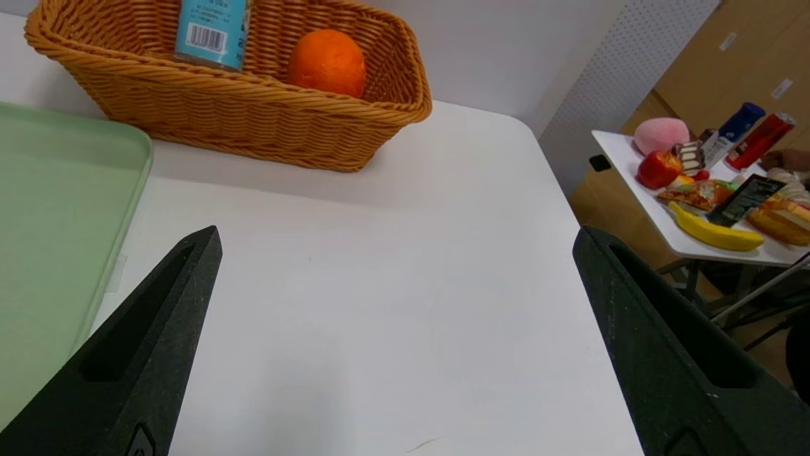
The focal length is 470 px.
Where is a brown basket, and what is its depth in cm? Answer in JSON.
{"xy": [239, 113], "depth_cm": 36.5}
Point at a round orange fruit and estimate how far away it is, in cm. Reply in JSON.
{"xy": [328, 59], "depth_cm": 40.0}
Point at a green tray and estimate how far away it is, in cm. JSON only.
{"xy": [19, 177], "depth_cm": 33.4}
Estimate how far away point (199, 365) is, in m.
0.28
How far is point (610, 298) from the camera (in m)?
0.11
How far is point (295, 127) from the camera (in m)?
0.38
